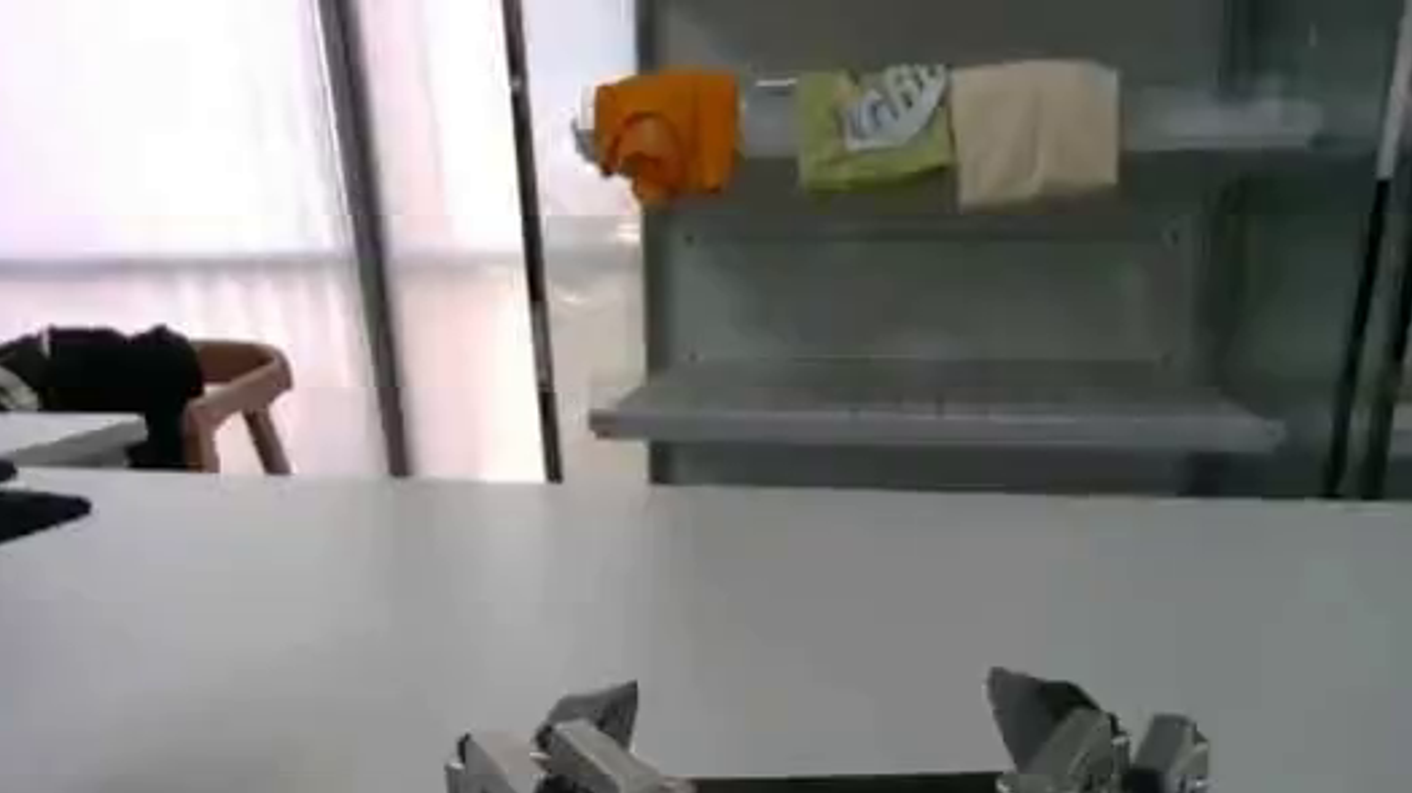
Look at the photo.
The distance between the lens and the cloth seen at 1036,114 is 1043 millimetres.
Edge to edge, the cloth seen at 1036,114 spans 186 millimetres.
